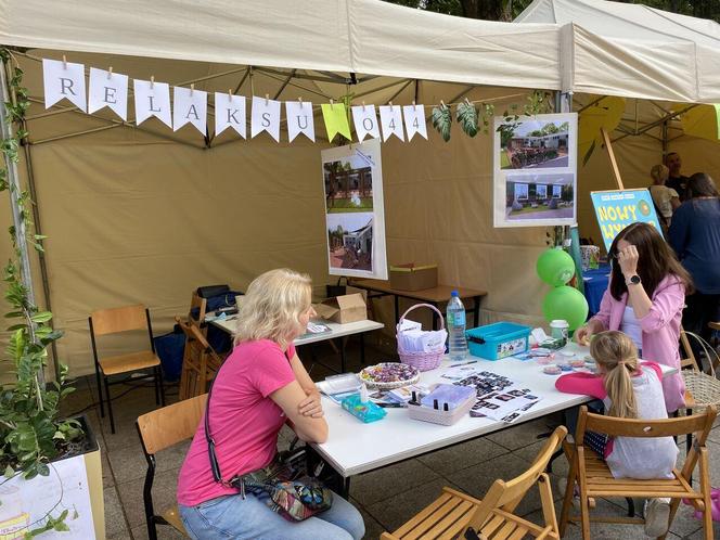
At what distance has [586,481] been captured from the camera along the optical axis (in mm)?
2006

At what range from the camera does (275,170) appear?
210 inches

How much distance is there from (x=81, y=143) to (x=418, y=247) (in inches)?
117

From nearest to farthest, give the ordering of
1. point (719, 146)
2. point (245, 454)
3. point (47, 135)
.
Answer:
1. point (245, 454)
2. point (47, 135)
3. point (719, 146)

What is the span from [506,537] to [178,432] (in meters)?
1.20

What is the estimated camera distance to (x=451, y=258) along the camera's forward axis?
455cm

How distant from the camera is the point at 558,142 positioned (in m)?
3.28

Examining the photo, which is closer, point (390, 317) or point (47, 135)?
point (47, 135)

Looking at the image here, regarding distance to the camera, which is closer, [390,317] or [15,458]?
[15,458]

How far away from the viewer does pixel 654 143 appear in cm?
664

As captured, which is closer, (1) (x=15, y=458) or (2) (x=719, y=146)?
(1) (x=15, y=458)

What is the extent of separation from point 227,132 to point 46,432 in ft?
11.8

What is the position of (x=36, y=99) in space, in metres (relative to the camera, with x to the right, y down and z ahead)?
(-2.43, -1.28, 4.11)

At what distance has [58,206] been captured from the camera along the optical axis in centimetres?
443

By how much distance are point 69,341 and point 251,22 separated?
3414 mm

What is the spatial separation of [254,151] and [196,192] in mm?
673

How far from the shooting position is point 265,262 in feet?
17.7

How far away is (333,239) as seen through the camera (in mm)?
3795

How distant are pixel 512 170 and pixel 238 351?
7.42ft

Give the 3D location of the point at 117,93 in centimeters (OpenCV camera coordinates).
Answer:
(-96, -70, 216)

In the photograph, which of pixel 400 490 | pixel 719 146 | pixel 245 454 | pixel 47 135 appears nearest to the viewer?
pixel 245 454

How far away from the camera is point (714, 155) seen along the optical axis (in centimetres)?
654

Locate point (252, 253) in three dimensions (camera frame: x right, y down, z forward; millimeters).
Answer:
(-1050, -164, 5328)
